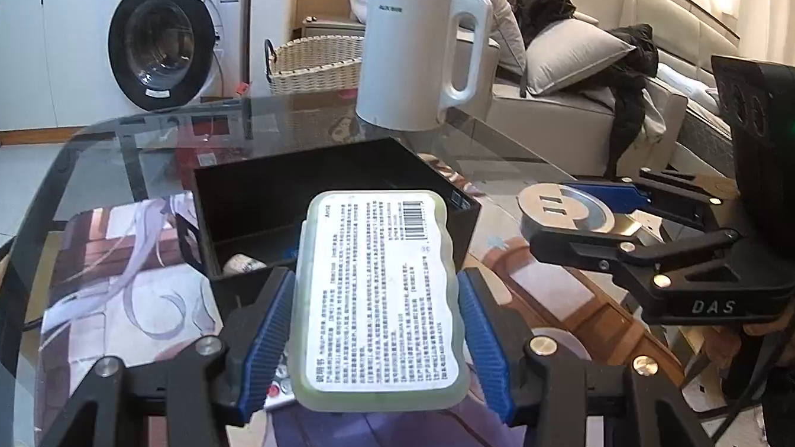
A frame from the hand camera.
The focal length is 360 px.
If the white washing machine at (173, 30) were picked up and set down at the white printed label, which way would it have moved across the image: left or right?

right

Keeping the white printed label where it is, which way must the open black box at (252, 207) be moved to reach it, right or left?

right

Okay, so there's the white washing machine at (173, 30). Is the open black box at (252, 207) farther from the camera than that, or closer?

closer

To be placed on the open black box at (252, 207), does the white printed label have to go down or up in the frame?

up

